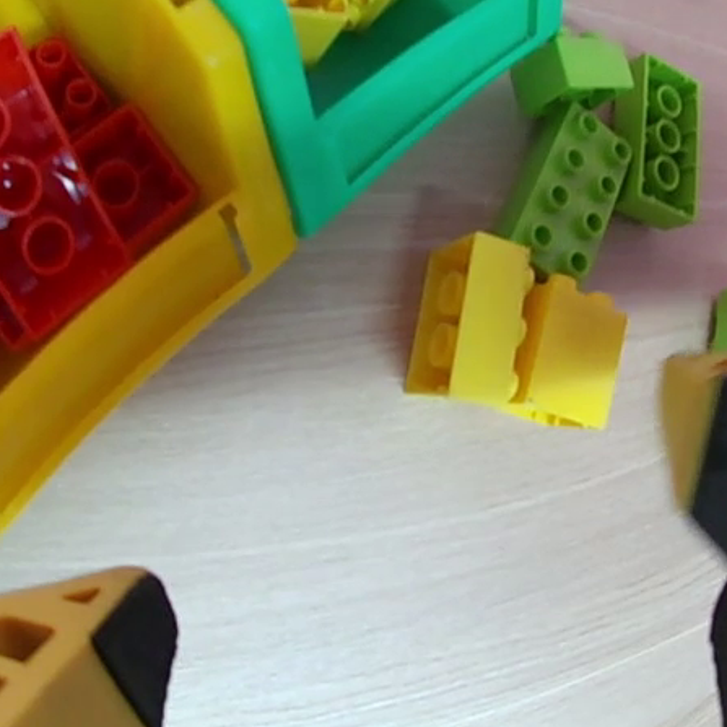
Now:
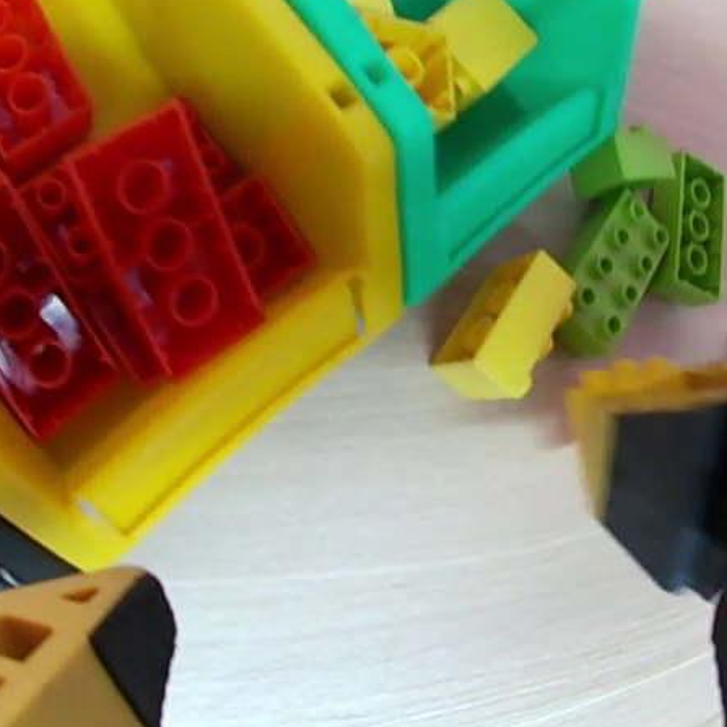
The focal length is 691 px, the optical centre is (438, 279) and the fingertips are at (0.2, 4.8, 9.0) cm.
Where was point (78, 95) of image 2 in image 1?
out of view
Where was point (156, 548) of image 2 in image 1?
[48, 527]
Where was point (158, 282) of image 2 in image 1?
[10, 228]
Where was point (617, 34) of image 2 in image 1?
out of view
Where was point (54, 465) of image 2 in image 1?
out of view
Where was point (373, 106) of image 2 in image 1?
out of view
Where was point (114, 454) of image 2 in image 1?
out of view
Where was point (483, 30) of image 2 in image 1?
out of view
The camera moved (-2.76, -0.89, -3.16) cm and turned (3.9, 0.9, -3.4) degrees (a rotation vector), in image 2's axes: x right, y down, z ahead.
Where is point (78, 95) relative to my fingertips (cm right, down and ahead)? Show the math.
Match in image 1: out of view, so can't triangulate
Estimated depth ≈ 17.4 cm
Right of the camera ≈ -10.5 cm
Down from the camera ≈ -5.4 cm
From the fingertips = (right, down, depth) - fingertips = (-10.5, -5.4, 17.4) - (0.2, 4.8, 9.0) = (-10.7, -10.2, 8.4) cm
If I closed now, would that point be between the fingertips? no
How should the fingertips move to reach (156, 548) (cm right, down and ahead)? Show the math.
Match in image 1: (48, 527)
Lens distortion: too large to triangulate
Estimated depth ≈ 18.6 cm
Right of the camera ≈ -8.7 cm
Down from the camera ≈ 8.3 cm
From the fingertips = (right, down, depth) - fingertips = (-8.7, 8.3, 18.6) - (0.2, 4.8, 9.0) = (-8.9, 3.5, 9.6) cm
If I closed now, would that point be between the fingertips? no
